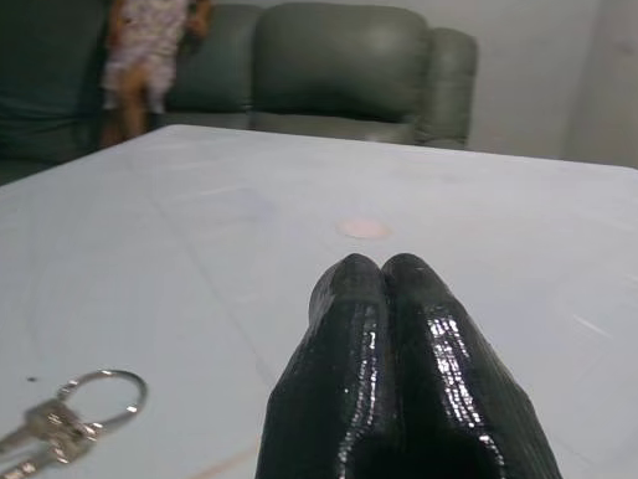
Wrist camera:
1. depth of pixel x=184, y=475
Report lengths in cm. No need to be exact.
The depth is 20 cm.
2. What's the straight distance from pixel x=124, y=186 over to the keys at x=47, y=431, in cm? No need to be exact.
~35 cm
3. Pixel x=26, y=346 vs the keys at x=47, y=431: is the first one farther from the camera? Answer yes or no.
Yes.
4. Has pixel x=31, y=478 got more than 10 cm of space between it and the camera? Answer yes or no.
Yes.
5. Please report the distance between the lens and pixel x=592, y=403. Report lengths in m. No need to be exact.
Close to 0.25 m.
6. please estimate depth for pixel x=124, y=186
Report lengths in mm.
Maybe 533 mm.
